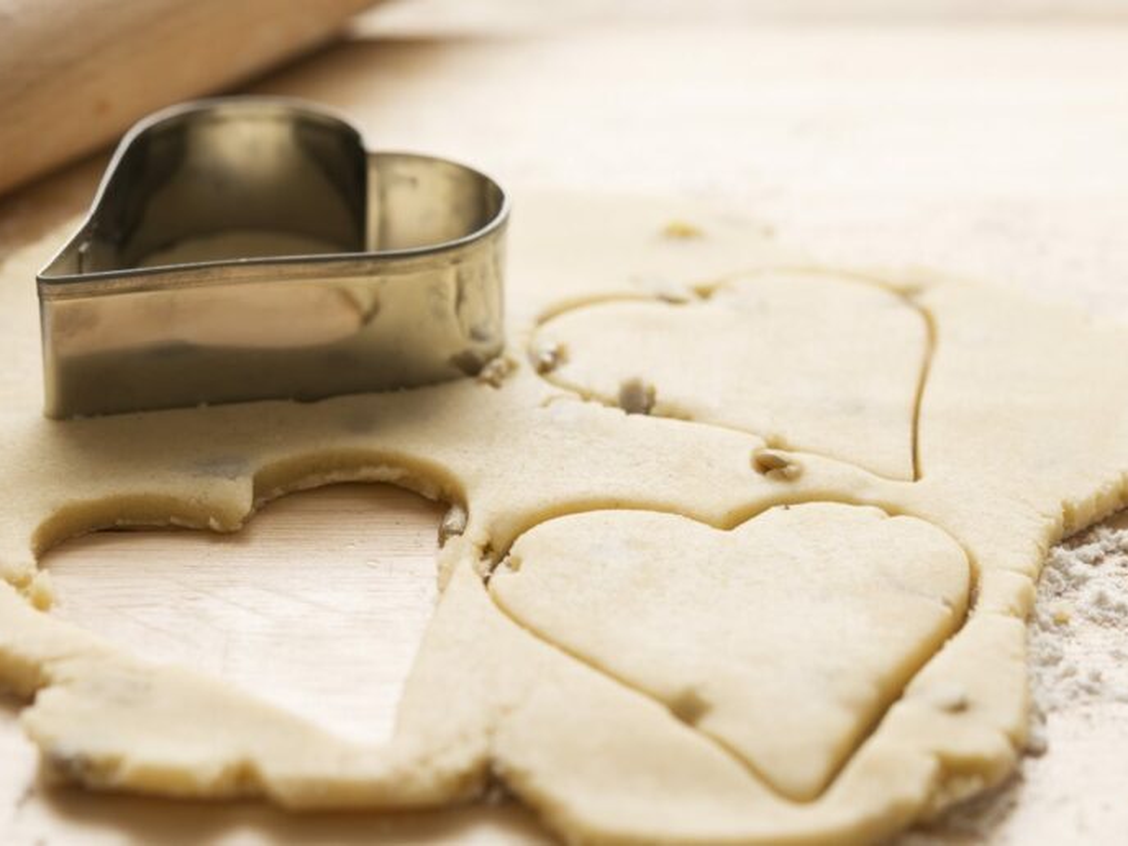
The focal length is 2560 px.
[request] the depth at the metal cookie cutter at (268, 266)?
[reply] 36 cm
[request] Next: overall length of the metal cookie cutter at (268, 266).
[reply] 7 cm
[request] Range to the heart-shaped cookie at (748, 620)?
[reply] 33 cm
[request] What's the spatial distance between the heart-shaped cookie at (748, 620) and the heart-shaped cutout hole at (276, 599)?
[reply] 6 cm
